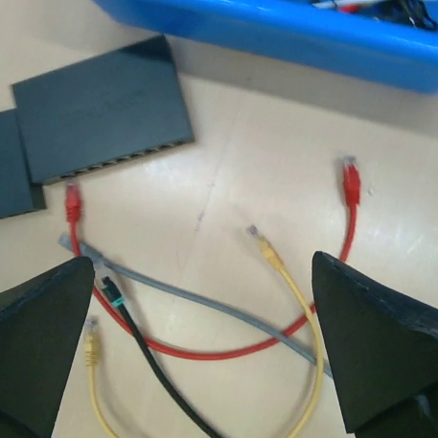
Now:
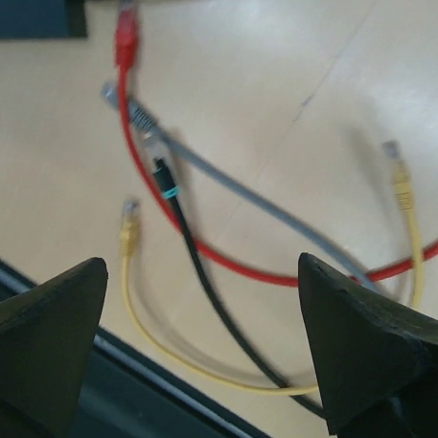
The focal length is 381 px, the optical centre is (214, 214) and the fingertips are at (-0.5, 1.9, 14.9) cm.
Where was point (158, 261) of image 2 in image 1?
[119, 367]
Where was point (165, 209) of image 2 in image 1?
[117, 317]
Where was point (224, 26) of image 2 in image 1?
[136, 182]
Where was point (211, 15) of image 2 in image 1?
[126, 178]
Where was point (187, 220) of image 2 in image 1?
[136, 323]
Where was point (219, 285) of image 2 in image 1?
[172, 374]
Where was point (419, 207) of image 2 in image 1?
[295, 271]
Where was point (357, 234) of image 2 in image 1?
[263, 302]
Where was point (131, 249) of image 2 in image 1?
[95, 360]
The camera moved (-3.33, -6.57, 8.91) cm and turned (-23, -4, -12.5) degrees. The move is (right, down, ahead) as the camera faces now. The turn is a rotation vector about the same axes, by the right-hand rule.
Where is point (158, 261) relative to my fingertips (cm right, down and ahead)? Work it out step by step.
Match in image 1: (119, 367)
Lens distortion: small
With the camera's turn undone = (119, 367) rotated by (23, 4, 12.5) degrees = (140, 188)
Shift in y = 188 - 261 = -73 px
Pixels from centre = 188 - 214 = -26 px
Depth = (focal length * move down - pixels from centre * move ahead) / shift = (381 * (-6.57) - (-26) * 8.91) / (-73) = (-2503.17 - (-231.66)) / (-73) = -2271.51 / (-73) = 31.1 cm
Right of the camera = (x - centre x) * depth / focal length = (158 - 214) * 31.1 / 381 = -4.6 cm
Down from the camera = (y - centre y) * depth / focal length = (261 - 214) * 31.1 / 381 = 3.8 cm
From the fingertips = (right, down, depth) - fingertips = (-4.6, 3.8, 31.1) - (-0.5, 1.9, 14.9) = (-4.1, 1.9, 16.2) cm
Would closing now pinch that exact spot? no
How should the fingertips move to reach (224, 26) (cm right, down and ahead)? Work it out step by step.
Match in image 1: (136, 182)
Lens distortion: small
With the camera's turn undone = (136, 182) rotated by (23, 4, 12.5) degrees = (183, 0)
Shift in x = 183 - 224 = -41 px
Pixels from centre = 183 - 214 = -31 px
Depth = (focal length * move right - pixels from centre * move ahead) / shift = (381 * (-3.33) - (-31) * 8.91) / (-41) = (-1268.73 - (-276.21)) / (-41) = -992.52 / (-41) = 24.2 cm
Right of the camera ~ 0.6 cm
Down from the camera ~ -12.1 cm
From the fingertips = (right, down, depth) - fingertips = (0.6, -12.1, 24.2) - (-0.5, 1.9, 14.9) = (1.1, -14.0, 9.3) cm
Would closing now pinch that exact spot? no
